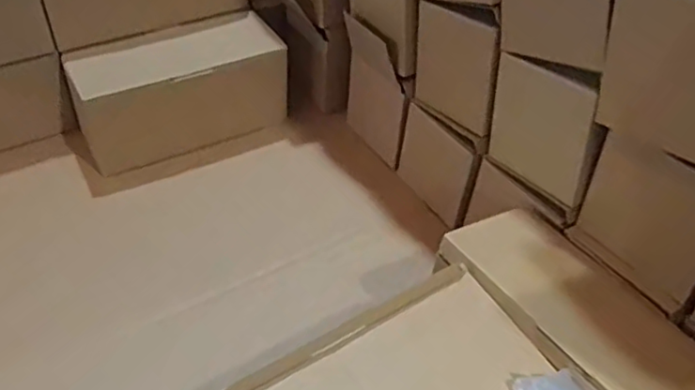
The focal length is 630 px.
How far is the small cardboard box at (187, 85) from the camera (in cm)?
66.5
